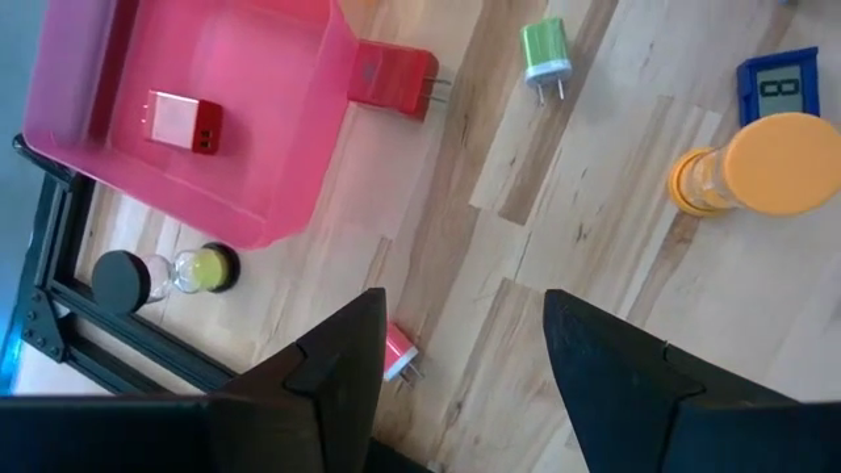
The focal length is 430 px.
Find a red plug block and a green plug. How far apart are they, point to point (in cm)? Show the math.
Red plug block: pixel (392, 79), depth ≈ 30.3 cm
Green plug: pixel (545, 49), depth ≈ 26.9 cm
Gap in the image plane ≈ 10.0 cm
Depth gap = 30.3 - 26.9 = 3.4 cm
Total distance = sqrt(gap in the image plane^2 + depth gap^2) = sqrt(10.0^2 + 3.4^2) = 10.6 cm
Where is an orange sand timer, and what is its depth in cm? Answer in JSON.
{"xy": [756, 166], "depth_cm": 18.3}
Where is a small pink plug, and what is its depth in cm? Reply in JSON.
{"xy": [398, 355], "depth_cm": 31.3}
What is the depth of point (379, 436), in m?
0.352
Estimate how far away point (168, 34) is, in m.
0.387
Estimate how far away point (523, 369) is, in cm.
31.4
